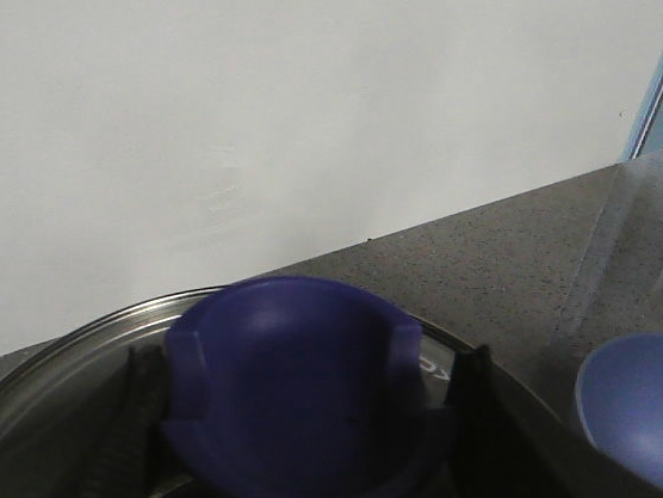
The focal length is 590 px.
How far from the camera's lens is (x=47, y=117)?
307 millimetres

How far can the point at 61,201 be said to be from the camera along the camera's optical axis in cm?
33.5

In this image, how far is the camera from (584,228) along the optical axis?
22.49 inches

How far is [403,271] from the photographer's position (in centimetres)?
48.7

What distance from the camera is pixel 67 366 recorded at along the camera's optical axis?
0.631 ft

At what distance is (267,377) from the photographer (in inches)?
5.32

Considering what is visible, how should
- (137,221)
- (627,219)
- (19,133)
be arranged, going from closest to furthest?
(19,133) → (137,221) → (627,219)

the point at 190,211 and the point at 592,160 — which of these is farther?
the point at 592,160

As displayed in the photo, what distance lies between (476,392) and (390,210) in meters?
0.418

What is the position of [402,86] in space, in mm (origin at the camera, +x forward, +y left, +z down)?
(440, -53, -122)

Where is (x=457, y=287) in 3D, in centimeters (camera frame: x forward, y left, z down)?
(47.9, -10.1, 3.0)

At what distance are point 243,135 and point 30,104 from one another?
12.9 centimetres

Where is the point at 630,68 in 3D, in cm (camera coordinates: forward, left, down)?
(60.5, -30.3, -18.3)

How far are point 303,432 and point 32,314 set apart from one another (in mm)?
301

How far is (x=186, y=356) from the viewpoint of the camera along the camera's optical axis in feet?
0.402

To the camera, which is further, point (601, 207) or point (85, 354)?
point (601, 207)

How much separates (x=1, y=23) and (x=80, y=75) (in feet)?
0.141

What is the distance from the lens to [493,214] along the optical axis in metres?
0.574

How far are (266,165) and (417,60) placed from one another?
0.458 feet

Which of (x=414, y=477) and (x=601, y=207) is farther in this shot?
(x=601, y=207)

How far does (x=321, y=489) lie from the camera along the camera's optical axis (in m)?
0.117

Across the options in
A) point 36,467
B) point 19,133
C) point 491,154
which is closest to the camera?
point 36,467

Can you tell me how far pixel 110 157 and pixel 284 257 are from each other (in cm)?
17.1
